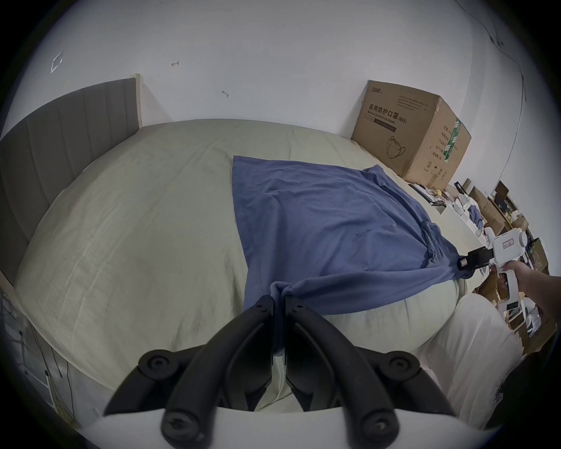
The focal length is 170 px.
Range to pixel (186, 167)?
379 mm

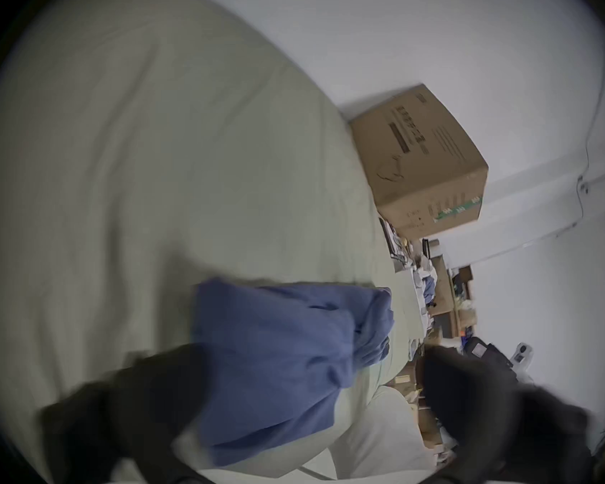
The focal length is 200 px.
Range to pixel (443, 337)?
1501 mm

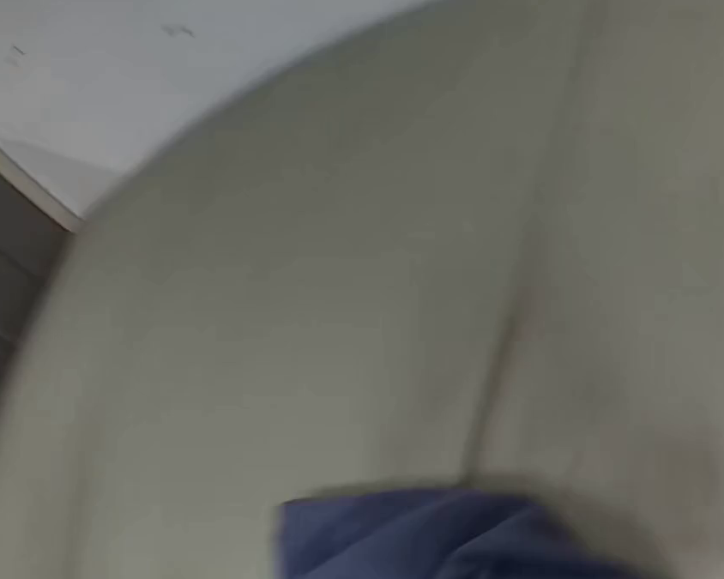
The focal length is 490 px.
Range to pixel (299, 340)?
285 mm

